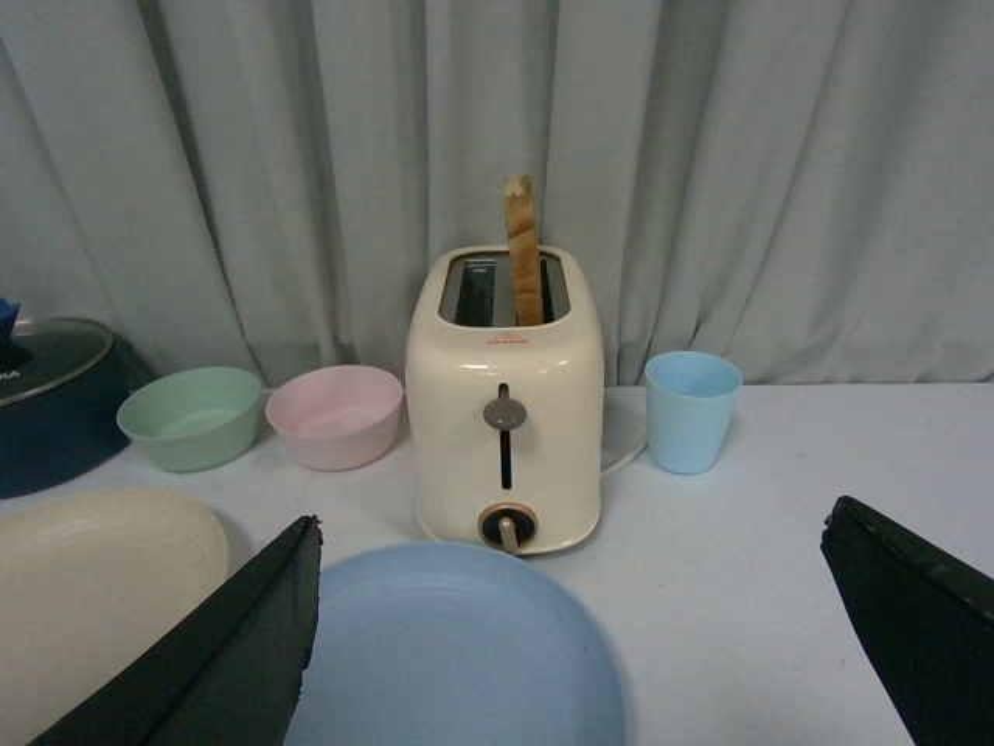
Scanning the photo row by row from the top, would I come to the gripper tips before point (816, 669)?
yes
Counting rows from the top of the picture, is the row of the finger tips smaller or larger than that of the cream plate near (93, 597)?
smaller
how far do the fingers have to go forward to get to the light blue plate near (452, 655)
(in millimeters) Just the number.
157
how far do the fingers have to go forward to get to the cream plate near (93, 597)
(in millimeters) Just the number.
206
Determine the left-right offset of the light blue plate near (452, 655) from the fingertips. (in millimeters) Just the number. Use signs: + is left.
35
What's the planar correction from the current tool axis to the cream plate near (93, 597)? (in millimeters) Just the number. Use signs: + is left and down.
[280, 262]
